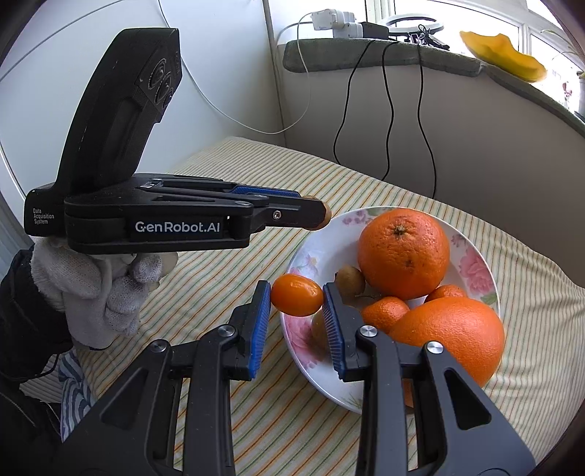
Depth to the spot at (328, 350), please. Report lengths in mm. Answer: 130 millimeters.
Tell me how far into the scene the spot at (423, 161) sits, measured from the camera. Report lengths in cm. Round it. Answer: 37 centimeters.
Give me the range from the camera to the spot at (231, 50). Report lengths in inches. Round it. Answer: 14 inches.
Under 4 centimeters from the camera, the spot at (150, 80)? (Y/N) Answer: N.
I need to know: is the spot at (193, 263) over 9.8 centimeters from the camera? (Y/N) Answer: Y.
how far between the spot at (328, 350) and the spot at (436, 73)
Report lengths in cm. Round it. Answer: 41 centimeters.
